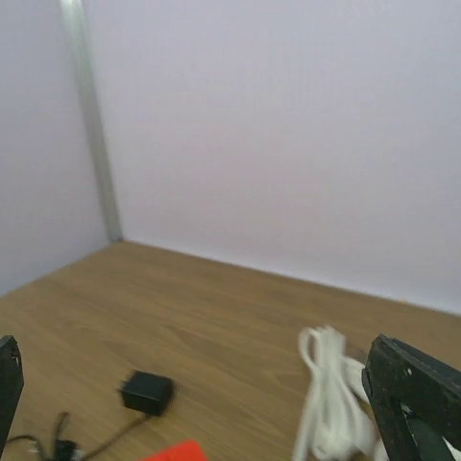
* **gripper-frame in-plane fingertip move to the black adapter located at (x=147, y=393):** left: 48 millimetres and down: 256 millimetres
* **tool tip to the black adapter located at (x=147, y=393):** 333 millimetres
